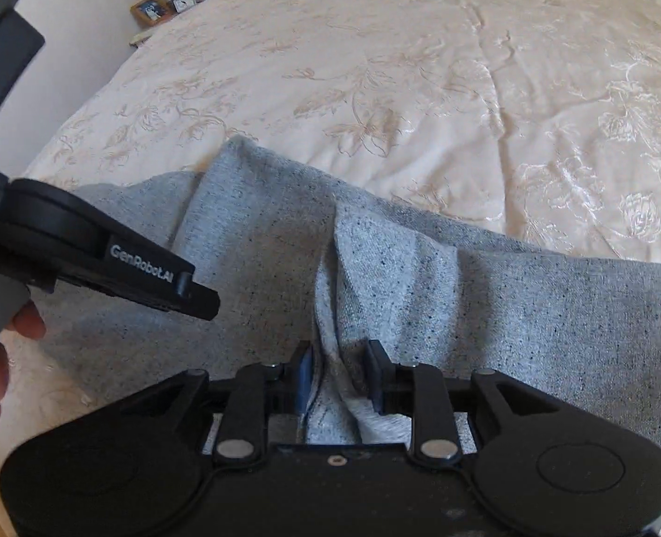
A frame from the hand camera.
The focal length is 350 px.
Prompt: The spot at pixel 182,172 and the spot at pixel 600,372: which is further from the camera?
a. the spot at pixel 182,172
b. the spot at pixel 600,372
Response: a

Prompt: What's the z-distance of the spot at pixel 574,338 from the camera?
a. 11.1 cm
b. 34.6 cm
c. 23.7 cm
d. 16.3 cm
Response: d

Prompt: Is the spot at pixel 135,318 or is the spot at pixel 378,185 the farther one from the camera?
a. the spot at pixel 135,318
b. the spot at pixel 378,185
Response: b

Prompt: How far away does the spot at pixel 265,134 sit from the point where this was shot?
a. 145.2 cm
b. 70.3 cm
c. 34.0 cm
Response: c

Prompt: Quick check: how far is the spot at pixel 574,338 from the spot at pixel 600,372?
a. 2.8 cm
b. 0.6 cm
c. 0.3 cm
d. 1.3 cm
Response: a

